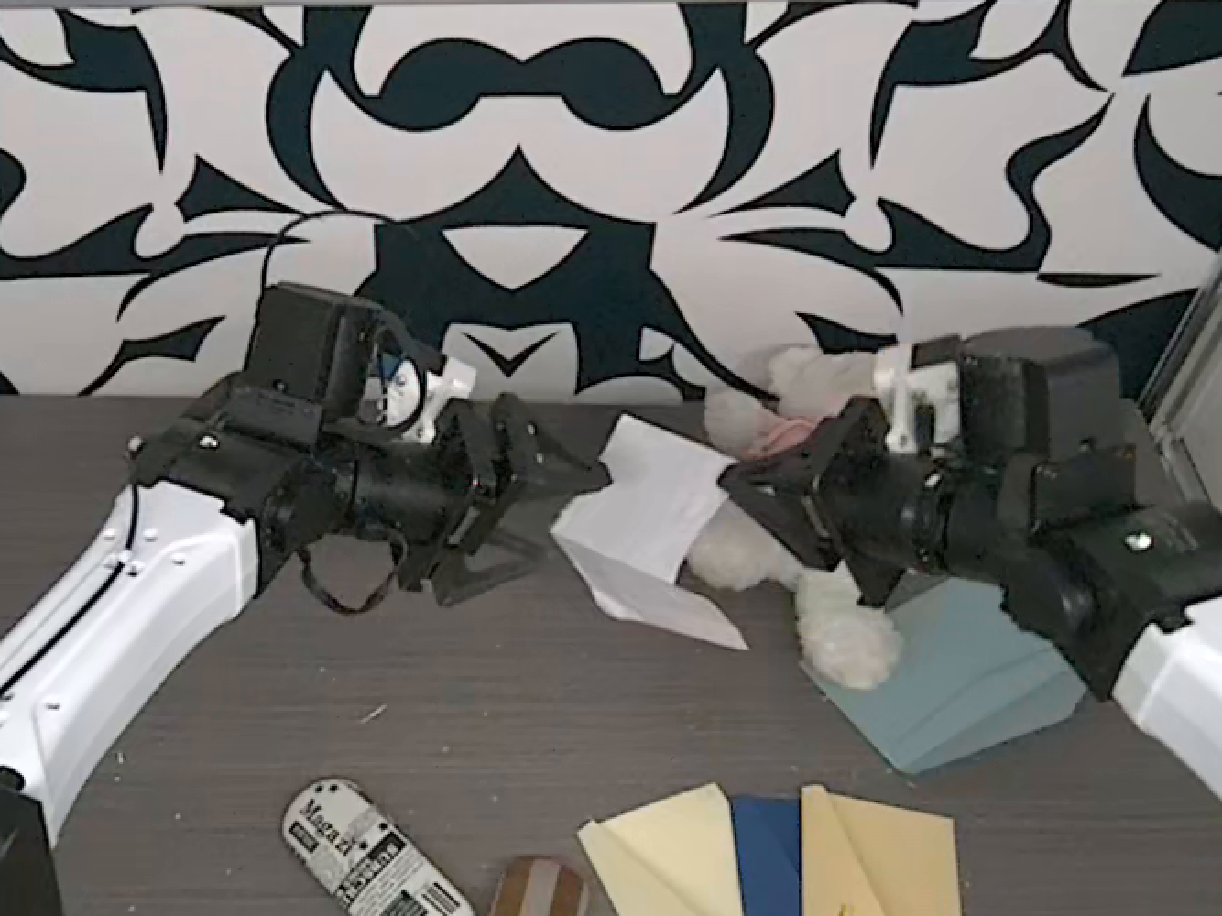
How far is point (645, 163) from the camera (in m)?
1.081
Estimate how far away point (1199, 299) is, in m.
1.179
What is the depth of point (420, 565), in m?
0.771
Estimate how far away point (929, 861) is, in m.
0.960
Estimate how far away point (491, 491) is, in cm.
74.6
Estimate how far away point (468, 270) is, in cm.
115.7
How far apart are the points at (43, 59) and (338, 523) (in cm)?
49.3
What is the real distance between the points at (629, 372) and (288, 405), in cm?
61.0
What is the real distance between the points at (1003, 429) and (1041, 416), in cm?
2.2
